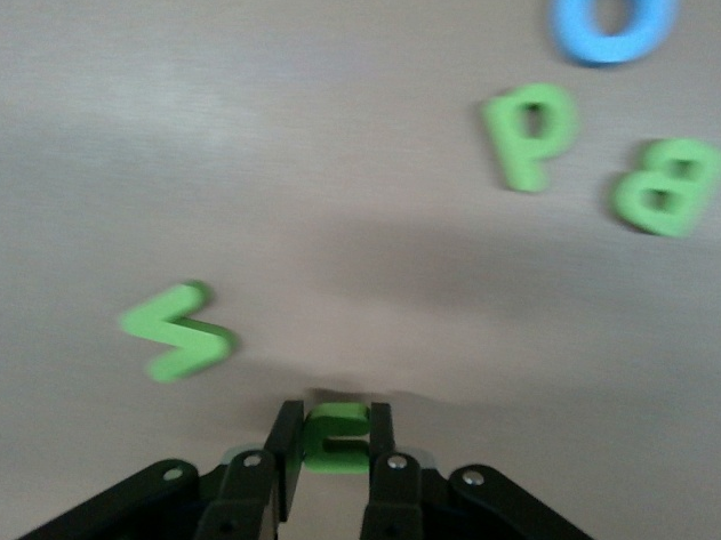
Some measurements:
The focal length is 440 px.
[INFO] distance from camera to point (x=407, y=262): 6.3 inches
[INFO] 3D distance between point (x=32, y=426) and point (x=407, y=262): 6.4 inches
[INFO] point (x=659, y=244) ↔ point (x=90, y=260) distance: 8.2 inches
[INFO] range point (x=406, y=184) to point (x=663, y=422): 5.4 inches
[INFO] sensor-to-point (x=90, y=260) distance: 6.4 inches
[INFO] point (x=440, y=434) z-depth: 6.8 inches
